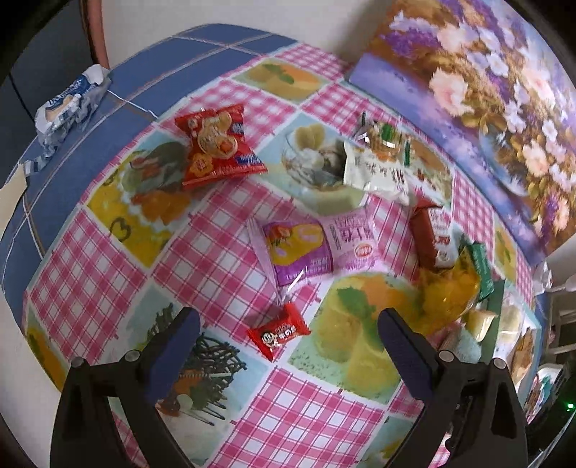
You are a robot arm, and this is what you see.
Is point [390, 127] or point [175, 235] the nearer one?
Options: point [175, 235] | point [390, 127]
point [175, 235]
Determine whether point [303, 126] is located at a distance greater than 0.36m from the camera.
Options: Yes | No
No
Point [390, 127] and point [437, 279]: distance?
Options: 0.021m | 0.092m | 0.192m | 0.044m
0.192m
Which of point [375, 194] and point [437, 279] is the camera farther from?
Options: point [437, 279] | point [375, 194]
point [375, 194]
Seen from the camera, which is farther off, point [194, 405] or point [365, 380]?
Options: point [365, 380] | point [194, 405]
point [365, 380]
